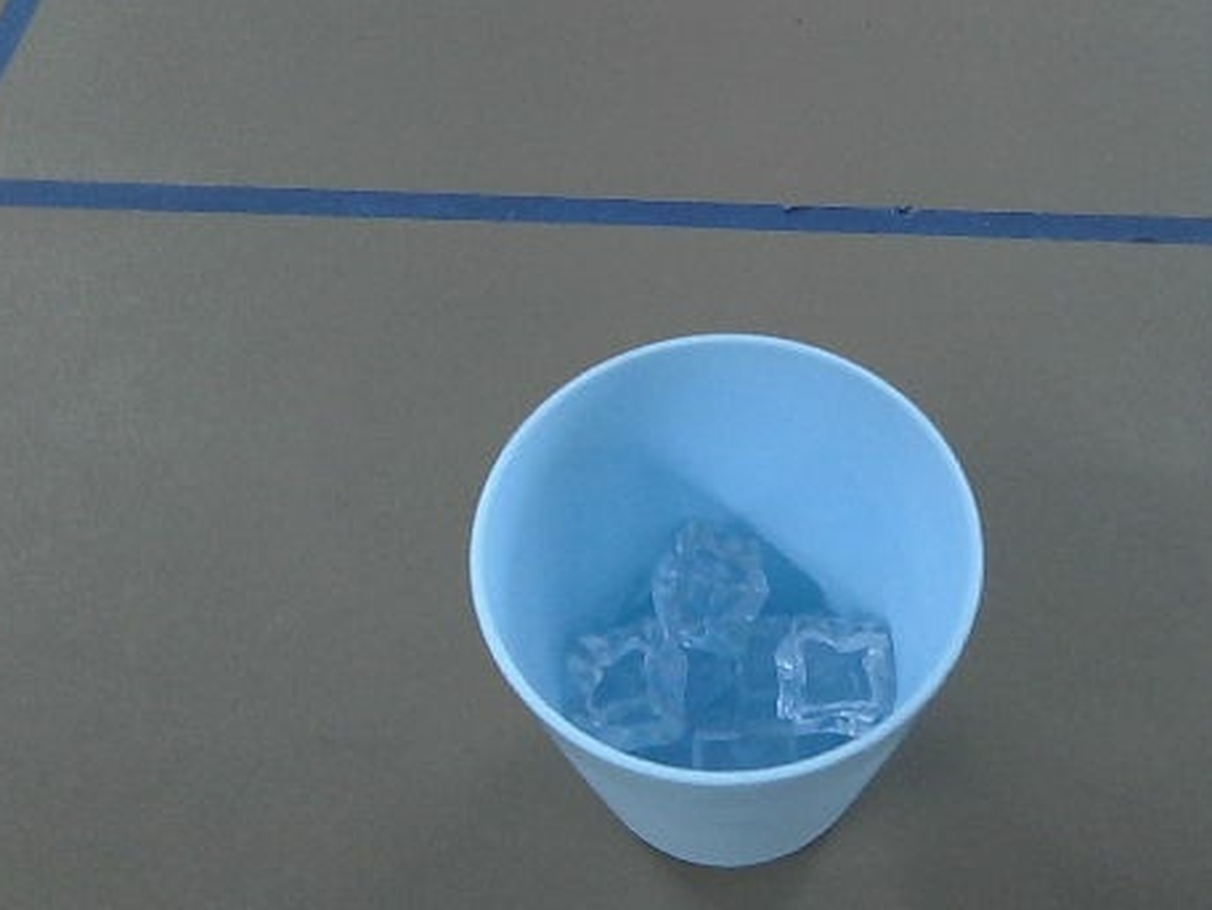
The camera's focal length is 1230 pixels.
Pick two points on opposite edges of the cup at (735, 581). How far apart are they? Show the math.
Real span ≈ 7.6 cm
Opposite edges: (550, 396), (897, 743)
Span in pixels = √((897 − 550)² + (743 − 396)²) = 491 px
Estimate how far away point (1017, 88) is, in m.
0.367
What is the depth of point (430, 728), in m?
0.256
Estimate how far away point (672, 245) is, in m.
0.330
